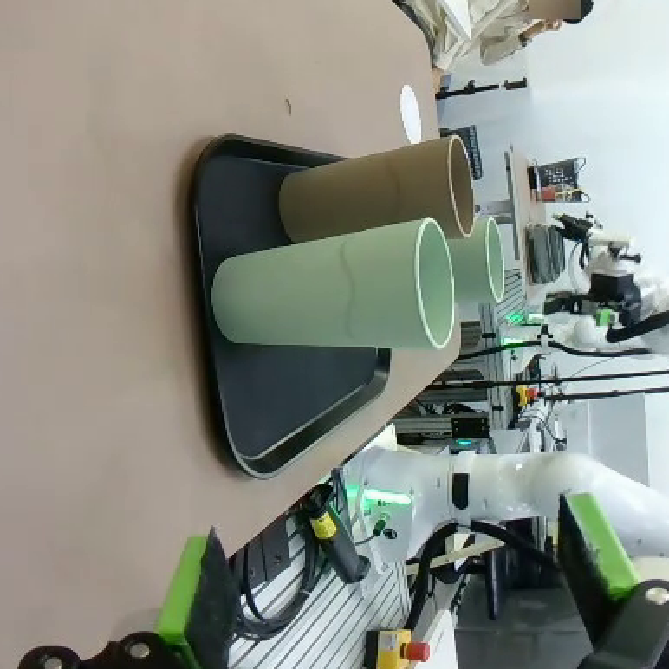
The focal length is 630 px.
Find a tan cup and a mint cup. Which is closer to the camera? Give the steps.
Tan cup: pixel (413, 182), depth ≈ 48.6 cm
Mint cup: pixel (375, 286), depth ≈ 38.4 cm
Compare the depths: 38.4 < 48.6
Closer to the camera: mint cup
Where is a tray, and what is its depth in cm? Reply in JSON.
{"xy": [279, 396], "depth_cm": 50.9}
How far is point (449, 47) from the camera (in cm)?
237.8
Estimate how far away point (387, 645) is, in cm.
94.5
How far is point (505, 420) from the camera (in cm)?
256.0
